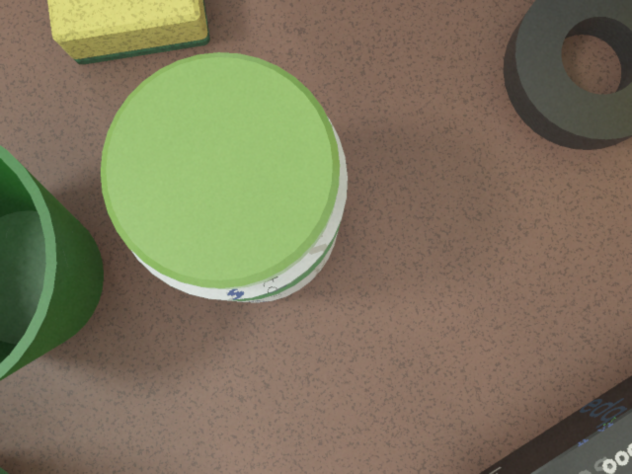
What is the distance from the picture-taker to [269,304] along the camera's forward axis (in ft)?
0.963

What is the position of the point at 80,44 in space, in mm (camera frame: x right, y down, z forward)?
(-93, -76, 282)

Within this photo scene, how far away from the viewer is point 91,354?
29.2cm

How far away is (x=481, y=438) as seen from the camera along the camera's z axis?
28.8 centimetres

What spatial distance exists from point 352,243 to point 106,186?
133 mm

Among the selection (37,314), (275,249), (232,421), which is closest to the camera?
(275,249)

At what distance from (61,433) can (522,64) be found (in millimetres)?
237

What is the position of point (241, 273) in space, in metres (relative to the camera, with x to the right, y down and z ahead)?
(-0.019, 0.009, 0.181)

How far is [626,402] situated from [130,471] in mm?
194

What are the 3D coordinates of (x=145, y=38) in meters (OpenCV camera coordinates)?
(-0.068, -0.080, 0.286)

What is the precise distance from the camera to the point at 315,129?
0.607 ft

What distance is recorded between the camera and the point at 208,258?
0.182 metres

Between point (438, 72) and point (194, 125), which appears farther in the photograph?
point (438, 72)

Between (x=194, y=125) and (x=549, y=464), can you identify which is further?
(x=549, y=464)

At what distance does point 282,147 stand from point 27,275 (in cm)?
15.7

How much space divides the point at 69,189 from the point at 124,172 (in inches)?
4.98

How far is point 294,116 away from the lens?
0.608 feet

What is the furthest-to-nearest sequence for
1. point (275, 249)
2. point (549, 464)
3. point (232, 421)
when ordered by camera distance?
point (232, 421) → point (549, 464) → point (275, 249)

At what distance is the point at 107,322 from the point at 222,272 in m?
0.130

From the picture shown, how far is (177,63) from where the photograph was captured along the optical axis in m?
0.188

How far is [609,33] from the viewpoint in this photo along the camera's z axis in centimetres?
29.7

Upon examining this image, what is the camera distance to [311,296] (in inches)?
11.57

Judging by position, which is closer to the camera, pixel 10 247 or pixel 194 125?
pixel 194 125
